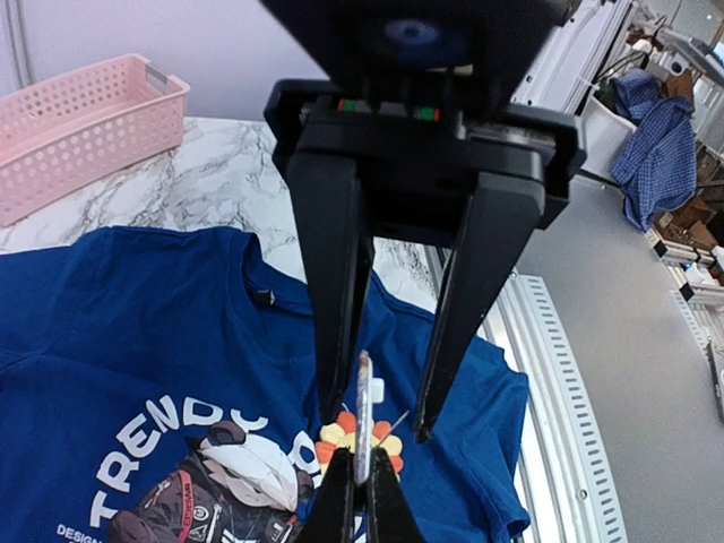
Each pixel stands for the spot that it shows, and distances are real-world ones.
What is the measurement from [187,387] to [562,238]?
553mm

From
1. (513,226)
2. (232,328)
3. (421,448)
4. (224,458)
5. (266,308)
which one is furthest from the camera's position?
(266,308)

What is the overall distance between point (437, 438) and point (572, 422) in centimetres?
17.8

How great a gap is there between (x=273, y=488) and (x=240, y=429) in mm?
48

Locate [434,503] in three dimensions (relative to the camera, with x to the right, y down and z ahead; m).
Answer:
(0.058, 0.180, 0.248)

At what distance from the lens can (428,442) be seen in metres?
0.279

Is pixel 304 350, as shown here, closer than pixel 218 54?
Yes

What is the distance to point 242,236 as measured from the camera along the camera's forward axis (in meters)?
0.358

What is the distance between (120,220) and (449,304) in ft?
1.303

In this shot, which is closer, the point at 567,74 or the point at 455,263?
the point at 455,263

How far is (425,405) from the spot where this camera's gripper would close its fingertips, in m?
0.025

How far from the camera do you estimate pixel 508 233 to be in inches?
3.65

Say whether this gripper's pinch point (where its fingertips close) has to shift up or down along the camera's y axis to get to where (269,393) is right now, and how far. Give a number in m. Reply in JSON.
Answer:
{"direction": "down", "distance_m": 0.042}

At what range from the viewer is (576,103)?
1.982 ft

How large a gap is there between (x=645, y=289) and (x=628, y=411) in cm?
26.7

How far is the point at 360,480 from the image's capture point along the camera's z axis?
7.6 cm

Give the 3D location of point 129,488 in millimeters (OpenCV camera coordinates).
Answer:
(-161, 157, 207)

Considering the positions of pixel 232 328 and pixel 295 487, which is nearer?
pixel 295 487

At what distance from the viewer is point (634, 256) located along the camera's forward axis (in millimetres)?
580

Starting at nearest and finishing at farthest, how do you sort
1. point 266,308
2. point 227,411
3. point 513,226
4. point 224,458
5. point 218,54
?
point 513,226 → point 224,458 → point 227,411 → point 266,308 → point 218,54

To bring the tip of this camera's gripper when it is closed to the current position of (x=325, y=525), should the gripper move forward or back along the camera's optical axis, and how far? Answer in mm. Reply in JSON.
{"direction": "back", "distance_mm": 33}

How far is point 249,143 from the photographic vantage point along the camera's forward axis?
1.666 ft

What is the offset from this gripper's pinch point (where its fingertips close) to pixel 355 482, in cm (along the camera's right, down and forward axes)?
(-0.1, -0.5, -1.7)

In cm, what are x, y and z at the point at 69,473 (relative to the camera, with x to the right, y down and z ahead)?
(-21.0, 15.2, 19.8)

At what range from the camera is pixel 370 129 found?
0.100 metres

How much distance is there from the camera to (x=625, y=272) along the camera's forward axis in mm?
537

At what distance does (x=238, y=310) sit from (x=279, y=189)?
7.55 inches
